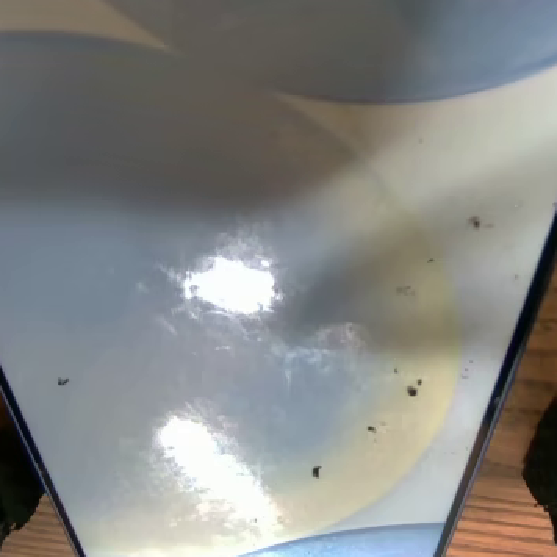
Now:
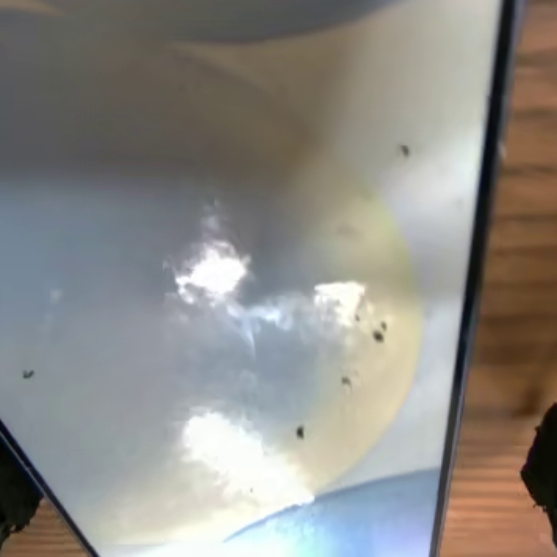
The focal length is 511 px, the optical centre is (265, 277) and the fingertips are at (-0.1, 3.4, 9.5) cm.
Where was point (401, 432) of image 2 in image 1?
[414, 484]
